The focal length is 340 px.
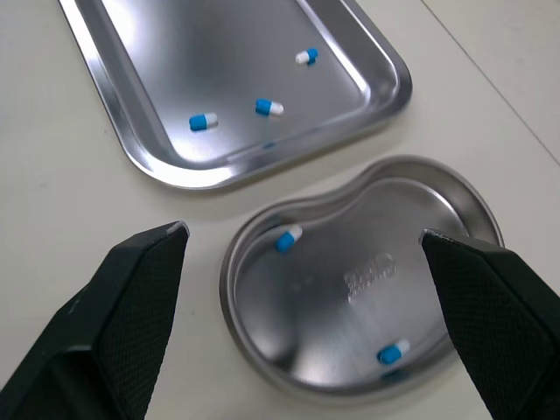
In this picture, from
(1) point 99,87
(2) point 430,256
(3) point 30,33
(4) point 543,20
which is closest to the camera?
(2) point 430,256

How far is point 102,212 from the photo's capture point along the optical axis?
0.201 meters

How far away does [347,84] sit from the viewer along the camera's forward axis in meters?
0.266

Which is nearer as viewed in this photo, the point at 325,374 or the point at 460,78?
the point at 325,374

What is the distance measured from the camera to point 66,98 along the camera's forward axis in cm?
22.8

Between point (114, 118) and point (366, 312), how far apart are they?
18.7 centimetres

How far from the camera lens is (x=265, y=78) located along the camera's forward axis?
0.844 ft

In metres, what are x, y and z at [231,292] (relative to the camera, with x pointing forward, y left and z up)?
(0.171, 0.025, -0.040)

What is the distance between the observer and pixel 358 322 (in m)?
0.197

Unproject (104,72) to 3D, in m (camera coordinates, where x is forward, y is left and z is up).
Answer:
(0.211, 0.111, 0.088)

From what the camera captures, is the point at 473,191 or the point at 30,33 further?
the point at 30,33

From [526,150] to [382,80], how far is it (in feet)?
0.428

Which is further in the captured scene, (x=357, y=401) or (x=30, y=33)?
(x=30, y=33)

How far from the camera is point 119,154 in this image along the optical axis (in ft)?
0.712

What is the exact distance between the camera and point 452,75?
28.9 cm

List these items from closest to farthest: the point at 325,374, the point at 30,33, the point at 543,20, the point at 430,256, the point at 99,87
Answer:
the point at 430,256
the point at 325,374
the point at 99,87
the point at 30,33
the point at 543,20

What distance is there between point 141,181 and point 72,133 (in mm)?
59

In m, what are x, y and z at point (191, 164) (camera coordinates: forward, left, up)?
(0.219, 0.058, 0.030)

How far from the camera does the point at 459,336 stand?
0.083 metres

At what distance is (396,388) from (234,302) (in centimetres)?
9.0

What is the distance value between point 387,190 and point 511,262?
0.523 feet

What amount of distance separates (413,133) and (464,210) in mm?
70

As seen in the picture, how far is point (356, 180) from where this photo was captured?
0.681 feet
